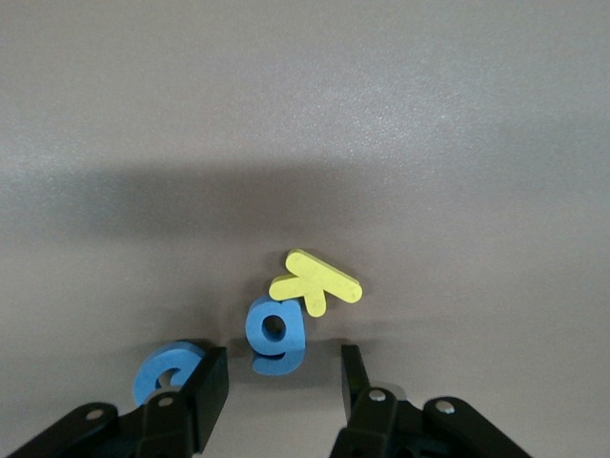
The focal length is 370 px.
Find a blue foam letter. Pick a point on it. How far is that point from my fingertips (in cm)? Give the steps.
Where the fingertips would meet: at (282, 364), depth: about 16.4 cm
Blue foam letter: at (280, 352), depth: about 14.9 cm
Ahead = object depth - fingertip depth = 14.9 - 16.4 = -1.5 cm
Right of the fingertips: about 0.0 cm
Down from the fingertips: about -1.0 cm
Total distance = sqrt(ahead^2 + right^2 + down^2) = sqrt((-1.5)^2 + 0.0^2 + (-1.0)^2) = 1.8 cm
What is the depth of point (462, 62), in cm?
13.6
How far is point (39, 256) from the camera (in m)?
0.15
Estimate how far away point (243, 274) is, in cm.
15.0
